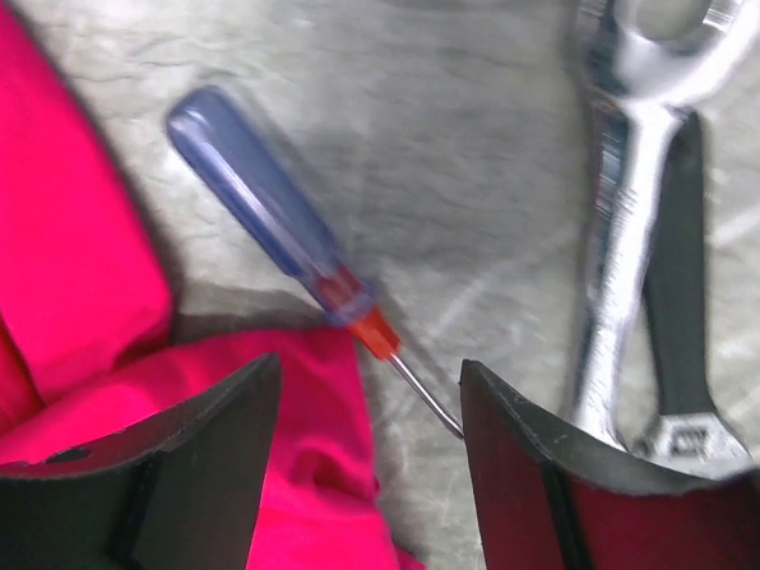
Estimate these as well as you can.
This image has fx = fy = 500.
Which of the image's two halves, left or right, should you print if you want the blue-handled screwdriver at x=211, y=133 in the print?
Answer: left
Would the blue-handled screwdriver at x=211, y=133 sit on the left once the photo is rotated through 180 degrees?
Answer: no
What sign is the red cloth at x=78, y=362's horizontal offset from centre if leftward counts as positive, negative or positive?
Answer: positive
